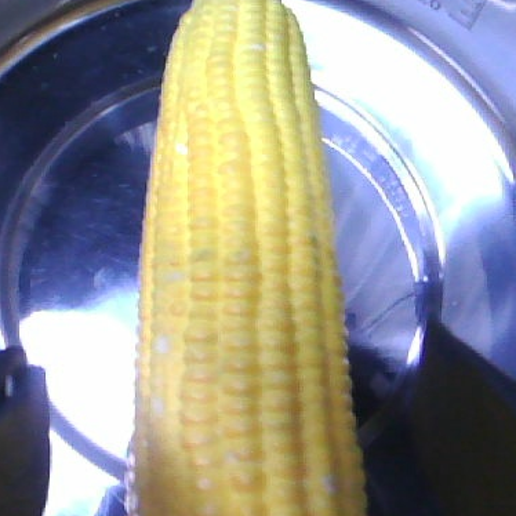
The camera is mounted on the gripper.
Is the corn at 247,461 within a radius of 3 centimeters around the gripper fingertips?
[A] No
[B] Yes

B

